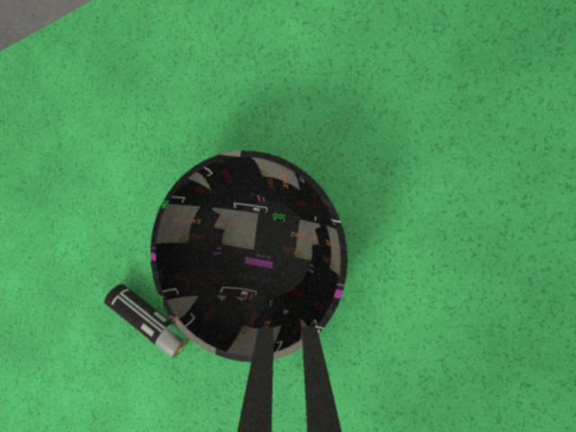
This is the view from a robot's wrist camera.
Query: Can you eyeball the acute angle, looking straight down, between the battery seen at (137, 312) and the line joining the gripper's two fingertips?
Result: 32 deg
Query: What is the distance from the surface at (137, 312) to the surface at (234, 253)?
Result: 3.2 inches
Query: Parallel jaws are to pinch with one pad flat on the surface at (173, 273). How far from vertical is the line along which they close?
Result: 69 deg
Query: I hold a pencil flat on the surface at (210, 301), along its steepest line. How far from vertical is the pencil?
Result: 34 deg
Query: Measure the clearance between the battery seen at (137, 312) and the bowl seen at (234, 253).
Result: 1.3 inches
